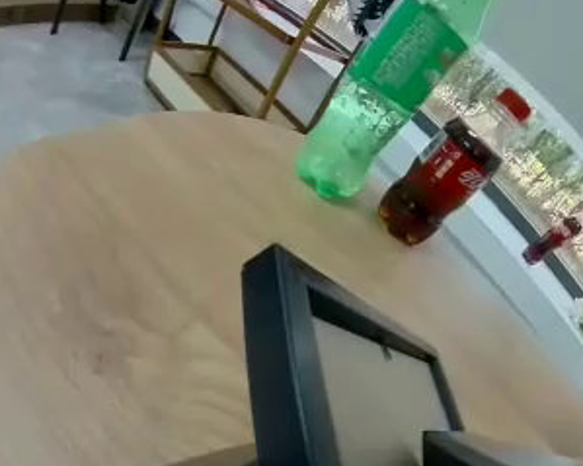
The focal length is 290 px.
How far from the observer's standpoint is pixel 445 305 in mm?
230

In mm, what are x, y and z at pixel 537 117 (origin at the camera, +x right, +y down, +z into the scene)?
(797, -447, 779)

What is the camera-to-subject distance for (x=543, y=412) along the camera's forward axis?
0.592ft

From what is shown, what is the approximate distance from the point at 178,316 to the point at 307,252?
96 mm

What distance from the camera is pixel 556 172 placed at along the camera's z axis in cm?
76.7

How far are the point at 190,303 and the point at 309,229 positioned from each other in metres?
0.11

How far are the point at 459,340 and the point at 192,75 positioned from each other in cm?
147.9

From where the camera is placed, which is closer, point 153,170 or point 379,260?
point 153,170

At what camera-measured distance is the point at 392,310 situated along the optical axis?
0.20 meters

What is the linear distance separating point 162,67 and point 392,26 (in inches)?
44.93

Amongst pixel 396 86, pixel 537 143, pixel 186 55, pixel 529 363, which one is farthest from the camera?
pixel 186 55

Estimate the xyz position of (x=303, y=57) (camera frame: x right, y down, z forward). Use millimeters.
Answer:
(15, -606, 994)

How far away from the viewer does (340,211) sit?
0.26 meters

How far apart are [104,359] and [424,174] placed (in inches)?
9.57

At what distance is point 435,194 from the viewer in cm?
22.7

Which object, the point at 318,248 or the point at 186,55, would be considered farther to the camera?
the point at 186,55

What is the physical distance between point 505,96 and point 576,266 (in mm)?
1061

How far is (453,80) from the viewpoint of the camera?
98.6cm

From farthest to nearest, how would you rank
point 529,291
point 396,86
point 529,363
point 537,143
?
point 537,143
point 529,291
point 529,363
point 396,86

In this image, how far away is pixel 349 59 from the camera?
84.7cm

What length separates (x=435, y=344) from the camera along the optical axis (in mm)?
190

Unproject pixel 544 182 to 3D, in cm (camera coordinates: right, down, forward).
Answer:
(86.9, -22.8, 80.6)

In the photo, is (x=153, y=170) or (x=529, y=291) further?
(x=529, y=291)
